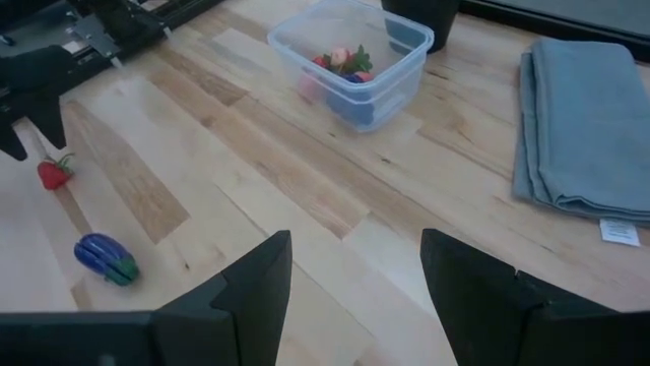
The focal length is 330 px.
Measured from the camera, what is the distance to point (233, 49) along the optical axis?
55.5 centimetres

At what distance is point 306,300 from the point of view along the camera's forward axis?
290 millimetres

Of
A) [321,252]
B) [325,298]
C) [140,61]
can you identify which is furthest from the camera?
[140,61]

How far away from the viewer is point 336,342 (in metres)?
0.266

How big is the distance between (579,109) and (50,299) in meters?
0.578

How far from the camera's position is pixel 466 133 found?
37.0 centimetres

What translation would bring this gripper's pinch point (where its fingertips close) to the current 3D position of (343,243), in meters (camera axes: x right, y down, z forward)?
(0.006, 0.037, 0.207)

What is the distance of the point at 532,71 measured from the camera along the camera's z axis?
0.390 m

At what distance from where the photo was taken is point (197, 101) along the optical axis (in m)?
0.486

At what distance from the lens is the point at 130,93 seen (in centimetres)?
52.8

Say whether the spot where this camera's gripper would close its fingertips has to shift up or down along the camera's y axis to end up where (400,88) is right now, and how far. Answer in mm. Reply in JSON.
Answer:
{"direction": "up", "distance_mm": 124}

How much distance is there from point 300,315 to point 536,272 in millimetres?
202

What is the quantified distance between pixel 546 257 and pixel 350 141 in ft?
0.737

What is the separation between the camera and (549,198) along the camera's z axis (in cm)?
29.6

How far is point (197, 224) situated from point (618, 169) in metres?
0.414

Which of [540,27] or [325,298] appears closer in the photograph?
[325,298]

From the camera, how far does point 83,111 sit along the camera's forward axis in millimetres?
519

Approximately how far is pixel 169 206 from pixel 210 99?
185 mm

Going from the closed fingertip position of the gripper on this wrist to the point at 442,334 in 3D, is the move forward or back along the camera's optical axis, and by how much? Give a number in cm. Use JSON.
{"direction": "forward", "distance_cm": 14.8}

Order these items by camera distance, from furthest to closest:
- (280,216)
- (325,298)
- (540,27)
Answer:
(540,27)
(280,216)
(325,298)

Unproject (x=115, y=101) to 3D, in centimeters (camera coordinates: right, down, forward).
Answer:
(-33.6, -13.5, 52.2)

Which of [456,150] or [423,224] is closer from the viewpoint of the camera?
[423,224]

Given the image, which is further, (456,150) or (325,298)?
(456,150)

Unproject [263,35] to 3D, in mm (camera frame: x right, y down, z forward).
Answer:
(-108, -259, 566)

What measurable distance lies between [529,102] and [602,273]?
0.195m

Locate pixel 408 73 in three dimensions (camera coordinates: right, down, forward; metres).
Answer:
(0.087, -0.118, 0.347)

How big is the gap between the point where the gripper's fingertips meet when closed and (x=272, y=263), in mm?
37
